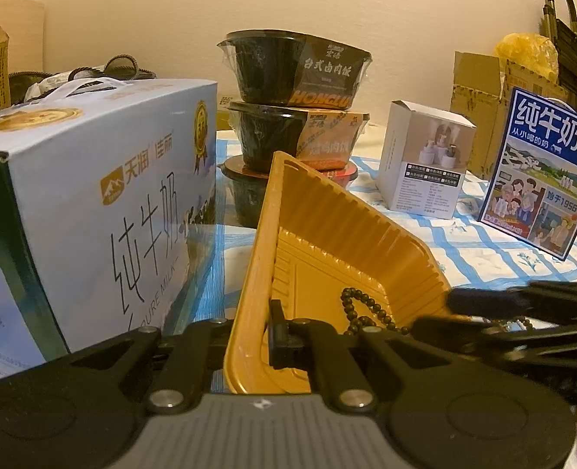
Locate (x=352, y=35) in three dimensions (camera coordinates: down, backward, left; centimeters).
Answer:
(-79.9, -111.5, -27.5)

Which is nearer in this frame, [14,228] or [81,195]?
[14,228]

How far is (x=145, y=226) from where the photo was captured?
0.500ft

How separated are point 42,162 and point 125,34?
1.284 meters

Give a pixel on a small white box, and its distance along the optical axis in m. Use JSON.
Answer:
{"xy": [422, 164], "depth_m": 0.525}

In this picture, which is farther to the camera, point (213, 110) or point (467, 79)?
point (467, 79)

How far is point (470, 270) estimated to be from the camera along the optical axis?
1.389 ft

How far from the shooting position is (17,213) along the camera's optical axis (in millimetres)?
60

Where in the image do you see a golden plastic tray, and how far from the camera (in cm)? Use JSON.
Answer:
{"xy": [314, 229], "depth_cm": 34.7}

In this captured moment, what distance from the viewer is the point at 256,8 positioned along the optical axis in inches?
39.60

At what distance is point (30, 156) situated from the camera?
0.202 ft

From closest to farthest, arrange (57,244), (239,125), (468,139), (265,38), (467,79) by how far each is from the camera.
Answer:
(57,244)
(265,38)
(239,125)
(468,139)
(467,79)

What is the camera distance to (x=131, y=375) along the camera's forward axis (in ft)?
0.217

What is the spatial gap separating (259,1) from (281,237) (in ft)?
3.642

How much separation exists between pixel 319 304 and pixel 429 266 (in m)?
0.148

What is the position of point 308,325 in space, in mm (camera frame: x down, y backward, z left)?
(30, -102, -7)

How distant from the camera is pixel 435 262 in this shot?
336 mm

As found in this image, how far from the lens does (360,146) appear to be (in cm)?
94.2

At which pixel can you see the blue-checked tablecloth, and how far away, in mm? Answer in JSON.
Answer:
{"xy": [487, 251], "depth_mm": 479}

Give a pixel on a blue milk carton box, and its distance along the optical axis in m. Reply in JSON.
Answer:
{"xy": [96, 212], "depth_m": 0.103}

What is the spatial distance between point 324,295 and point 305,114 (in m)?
0.209
